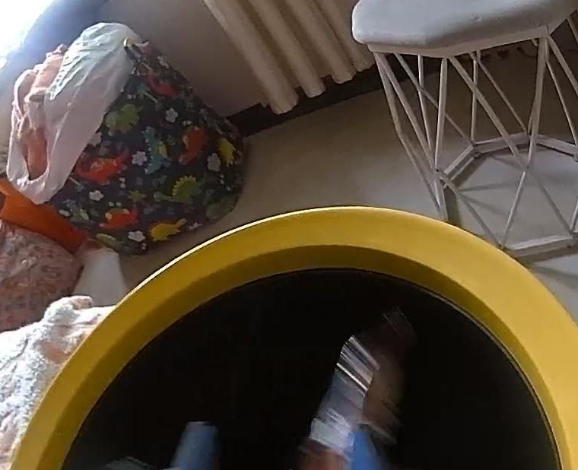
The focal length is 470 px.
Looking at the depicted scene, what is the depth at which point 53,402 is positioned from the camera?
0.706 feet

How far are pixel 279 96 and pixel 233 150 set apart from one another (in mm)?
207

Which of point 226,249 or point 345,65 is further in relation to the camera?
point 345,65

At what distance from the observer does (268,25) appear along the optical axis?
42.83 inches

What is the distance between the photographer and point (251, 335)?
0.783 feet

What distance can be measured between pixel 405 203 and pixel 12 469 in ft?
2.916

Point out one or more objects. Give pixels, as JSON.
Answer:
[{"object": "blurred striped wrapper", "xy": [344, 425]}]

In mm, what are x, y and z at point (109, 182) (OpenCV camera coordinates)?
(-439, -143, 1093)

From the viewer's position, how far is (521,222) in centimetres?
77.7

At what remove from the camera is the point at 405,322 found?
194 mm

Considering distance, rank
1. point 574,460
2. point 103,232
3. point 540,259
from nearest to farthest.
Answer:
point 574,460 → point 540,259 → point 103,232

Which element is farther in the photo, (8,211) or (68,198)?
(8,211)

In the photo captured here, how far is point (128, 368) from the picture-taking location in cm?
23.1

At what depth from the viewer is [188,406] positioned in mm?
243

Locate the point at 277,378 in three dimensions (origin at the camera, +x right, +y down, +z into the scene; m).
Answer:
(-0.006, 0.078, 0.248)

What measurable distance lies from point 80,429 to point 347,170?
989 mm

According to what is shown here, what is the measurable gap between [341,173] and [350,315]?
0.945 meters

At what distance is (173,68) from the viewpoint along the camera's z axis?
1.296 metres
